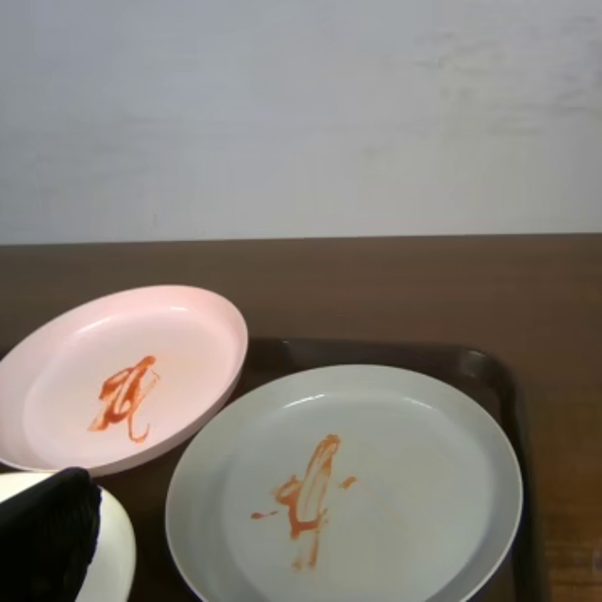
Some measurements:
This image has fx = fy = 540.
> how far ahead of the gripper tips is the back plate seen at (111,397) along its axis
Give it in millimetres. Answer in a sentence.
Measured along the approach axis, the fingertips are short of the back plate seen at (111,397) by 248 millimetres.
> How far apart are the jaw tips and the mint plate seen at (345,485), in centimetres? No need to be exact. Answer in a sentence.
The mint plate seen at (345,485) lies roughly 23 centimetres from the fingertips.
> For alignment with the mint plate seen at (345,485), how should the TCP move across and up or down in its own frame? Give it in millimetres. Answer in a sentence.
To center the mint plate seen at (345,485) on the tool axis, the gripper moves 6 millimetres to the left and 156 millimetres down.
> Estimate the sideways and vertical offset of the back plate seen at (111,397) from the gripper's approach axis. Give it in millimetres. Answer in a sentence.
The in-plane displacement from the gripper axis to the back plate seen at (111,397) amounts to 174 millimetres to the left and 153 millimetres down.
